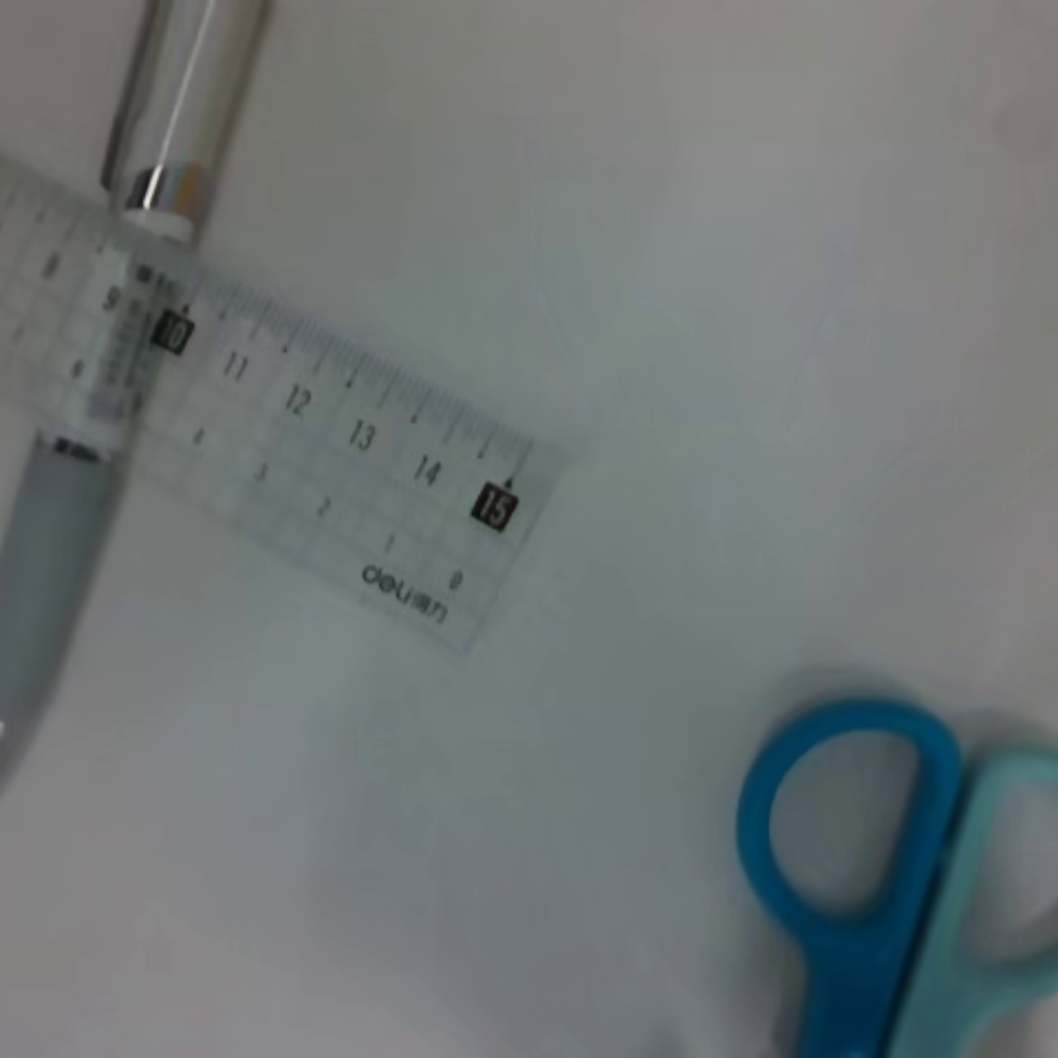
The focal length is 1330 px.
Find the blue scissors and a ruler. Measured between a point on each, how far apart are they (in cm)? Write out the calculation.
Blue scissors: at (918, 862), depth ≈ 17.6 cm
Ruler: at (232, 419), depth ≈ 18.5 cm
Offset in the image plane ≈ 10.9 cm
Depth offset = 18.5 − 17.6 = 0.9 cm
Total distance = √(offset in the image plane² + depth offset²) = √(10.9² + 0.9²) = 10.9 cm
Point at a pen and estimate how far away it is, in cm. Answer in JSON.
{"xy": [67, 530], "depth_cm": 18.5}
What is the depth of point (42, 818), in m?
0.192
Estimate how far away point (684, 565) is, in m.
0.183
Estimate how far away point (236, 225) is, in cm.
18.8
